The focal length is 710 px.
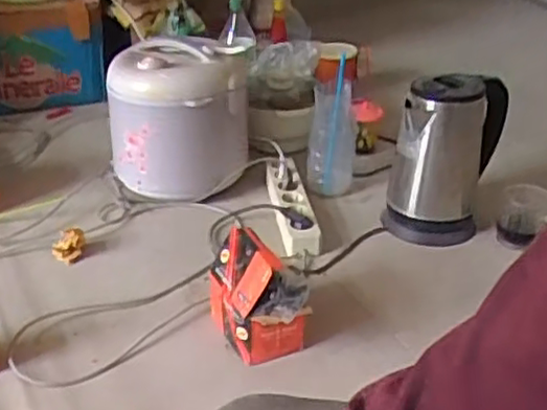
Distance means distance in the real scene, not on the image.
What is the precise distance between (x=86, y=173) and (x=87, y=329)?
0.50m

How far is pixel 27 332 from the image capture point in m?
0.96

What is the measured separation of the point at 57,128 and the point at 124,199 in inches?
14.79

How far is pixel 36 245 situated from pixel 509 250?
760 mm

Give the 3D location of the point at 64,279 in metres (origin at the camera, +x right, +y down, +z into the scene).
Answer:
(-0.331, 0.119, 1.098)

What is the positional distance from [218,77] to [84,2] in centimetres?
38.0

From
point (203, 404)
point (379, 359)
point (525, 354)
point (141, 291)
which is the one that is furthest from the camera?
point (141, 291)

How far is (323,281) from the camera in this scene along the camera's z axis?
1.10 meters

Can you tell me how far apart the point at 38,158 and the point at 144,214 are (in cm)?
35.3

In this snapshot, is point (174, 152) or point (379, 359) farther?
point (174, 152)

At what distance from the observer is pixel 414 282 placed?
3.753 feet

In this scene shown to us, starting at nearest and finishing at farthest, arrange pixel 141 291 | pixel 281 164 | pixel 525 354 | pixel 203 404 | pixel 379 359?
pixel 525 354, pixel 203 404, pixel 379 359, pixel 141 291, pixel 281 164

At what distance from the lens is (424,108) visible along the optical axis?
117.3cm

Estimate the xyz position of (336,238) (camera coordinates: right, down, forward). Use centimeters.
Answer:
(11.0, 6.2, 131.4)

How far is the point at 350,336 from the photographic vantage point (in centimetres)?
102.6

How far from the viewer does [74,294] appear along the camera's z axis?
1094mm

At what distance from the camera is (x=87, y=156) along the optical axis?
1.42 meters

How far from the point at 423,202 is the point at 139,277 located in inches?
19.66

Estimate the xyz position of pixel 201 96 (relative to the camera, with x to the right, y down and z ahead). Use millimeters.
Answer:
(-122, -182, 1198)

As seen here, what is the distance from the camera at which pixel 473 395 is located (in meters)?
0.30

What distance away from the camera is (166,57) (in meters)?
1.21

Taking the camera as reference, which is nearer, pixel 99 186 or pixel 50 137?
pixel 99 186

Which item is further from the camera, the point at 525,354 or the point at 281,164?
the point at 281,164
